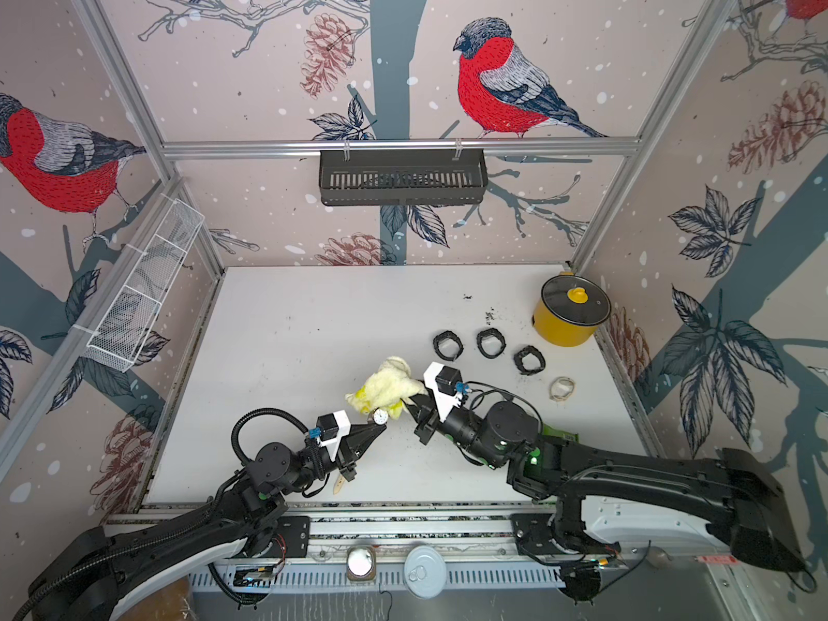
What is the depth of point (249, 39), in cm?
79.5
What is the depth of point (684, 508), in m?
0.454
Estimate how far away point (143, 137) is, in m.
0.900
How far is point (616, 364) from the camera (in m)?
1.059
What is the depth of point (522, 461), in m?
0.528
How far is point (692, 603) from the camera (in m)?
0.693
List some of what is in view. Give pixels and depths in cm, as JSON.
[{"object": "cream strap analog watch", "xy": [560, 387], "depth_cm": 95.9}, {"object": "yellow pot with glass lid", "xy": [570, 307], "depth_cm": 97.5}, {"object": "glass spice jar silver lid", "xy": [360, 558], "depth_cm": 63.6}, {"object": "black hanging wire basket", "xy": [392, 176], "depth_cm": 107.9}]
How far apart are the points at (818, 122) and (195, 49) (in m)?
1.095
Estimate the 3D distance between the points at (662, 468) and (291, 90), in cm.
97.5
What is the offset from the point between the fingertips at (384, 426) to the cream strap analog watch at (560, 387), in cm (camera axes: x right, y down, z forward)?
45.4, -0.6, 27.4
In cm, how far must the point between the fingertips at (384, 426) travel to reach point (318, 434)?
14.5
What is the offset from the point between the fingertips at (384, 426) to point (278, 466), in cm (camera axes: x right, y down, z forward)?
-16.5, 2.3, -11.1
